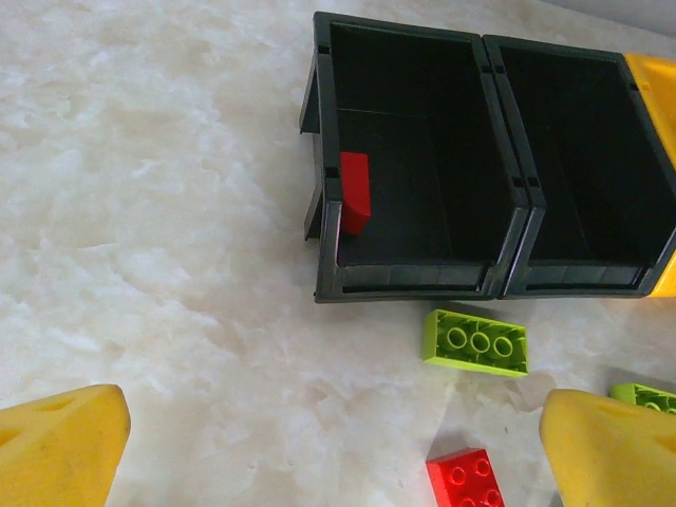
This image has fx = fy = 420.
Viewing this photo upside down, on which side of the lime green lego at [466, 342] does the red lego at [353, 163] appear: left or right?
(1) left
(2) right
(2)
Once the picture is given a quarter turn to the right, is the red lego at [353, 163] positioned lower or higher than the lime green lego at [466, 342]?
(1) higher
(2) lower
(1)
